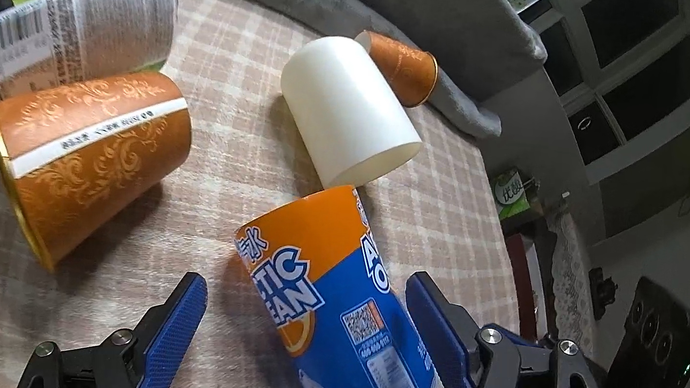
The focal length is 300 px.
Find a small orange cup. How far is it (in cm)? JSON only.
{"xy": [404, 67], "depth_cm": 26.9}
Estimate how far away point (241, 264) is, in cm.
15.6
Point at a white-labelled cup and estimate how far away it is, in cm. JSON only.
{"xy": [85, 28], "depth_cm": 8.4}
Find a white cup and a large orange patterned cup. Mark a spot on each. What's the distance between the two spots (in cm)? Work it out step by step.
White cup: at (348, 110), depth ≈ 16.8 cm
Large orange patterned cup: at (90, 159), depth ≈ 7.9 cm
Gap in the image plane ≈ 10.2 cm
Depth gap = 16.8 - 7.9 = 8.9 cm
Total distance = sqrt(gap in the image plane^2 + depth gap^2) = sqrt(10.2^2 + 8.9^2) = 13.5 cm
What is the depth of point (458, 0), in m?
0.286
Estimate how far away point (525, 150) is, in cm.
56.6
